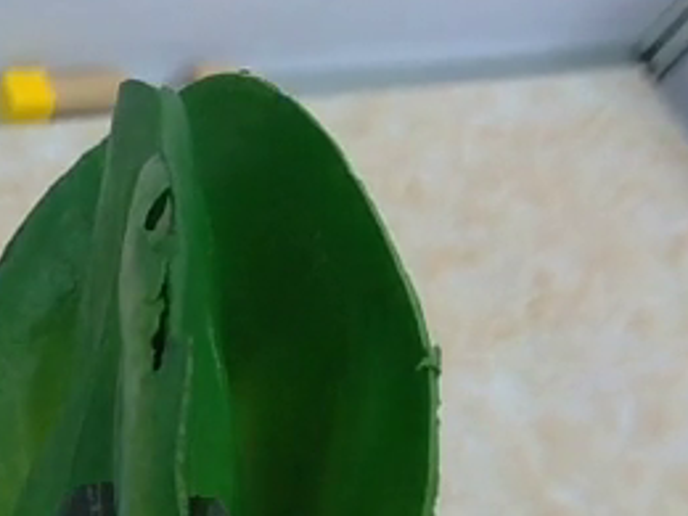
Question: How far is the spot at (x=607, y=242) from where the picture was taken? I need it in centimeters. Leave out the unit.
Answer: 80.1

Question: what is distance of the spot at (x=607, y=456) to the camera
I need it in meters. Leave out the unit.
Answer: 0.686

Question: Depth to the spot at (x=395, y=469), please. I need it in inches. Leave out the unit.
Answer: 5.9

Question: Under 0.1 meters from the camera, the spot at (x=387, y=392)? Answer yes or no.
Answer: no

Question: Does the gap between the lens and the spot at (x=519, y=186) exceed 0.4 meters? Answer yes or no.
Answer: yes

